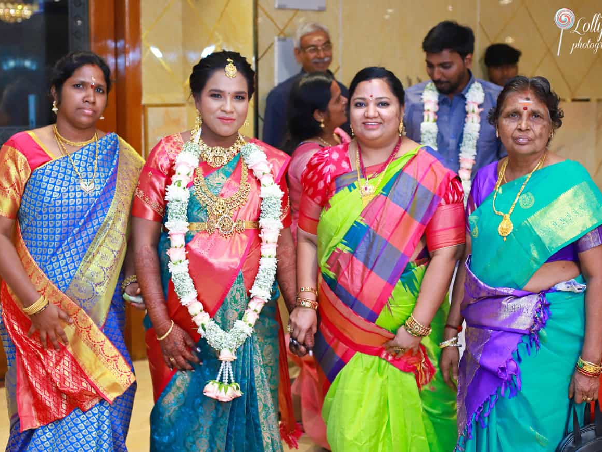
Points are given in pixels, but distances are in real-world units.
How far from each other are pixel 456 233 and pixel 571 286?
1.39 ft

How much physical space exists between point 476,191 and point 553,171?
0.28 metres

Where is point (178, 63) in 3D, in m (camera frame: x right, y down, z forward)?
(-0.73, -0.98, 4.80)

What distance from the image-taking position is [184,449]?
9.35 feet

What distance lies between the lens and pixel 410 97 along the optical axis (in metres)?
4.51

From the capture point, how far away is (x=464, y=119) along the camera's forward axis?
441cm

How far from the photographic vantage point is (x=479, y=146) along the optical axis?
4362 millimetres

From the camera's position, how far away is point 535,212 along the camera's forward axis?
255cm

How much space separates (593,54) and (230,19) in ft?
11.2

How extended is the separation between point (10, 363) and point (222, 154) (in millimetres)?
1109

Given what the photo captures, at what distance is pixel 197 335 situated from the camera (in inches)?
112

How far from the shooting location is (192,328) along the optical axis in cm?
285

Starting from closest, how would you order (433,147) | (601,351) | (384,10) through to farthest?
(601,351) → (433,147) → (384,10)

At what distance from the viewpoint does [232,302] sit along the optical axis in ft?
9.31

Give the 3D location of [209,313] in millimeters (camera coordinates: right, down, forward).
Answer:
(-322, 310, 2830)

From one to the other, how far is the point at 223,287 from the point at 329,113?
150 cm

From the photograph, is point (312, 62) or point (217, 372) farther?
point (312, 62)

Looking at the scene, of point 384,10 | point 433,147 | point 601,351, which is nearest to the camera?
point 601,351

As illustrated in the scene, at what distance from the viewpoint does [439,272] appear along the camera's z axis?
2.74 metres

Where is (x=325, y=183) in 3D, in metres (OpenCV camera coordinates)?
(0.09, -0.15, 2.86)

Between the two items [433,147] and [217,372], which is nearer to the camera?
[217,372]

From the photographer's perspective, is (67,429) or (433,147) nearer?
(67,429)

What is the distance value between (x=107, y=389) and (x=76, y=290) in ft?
1.23
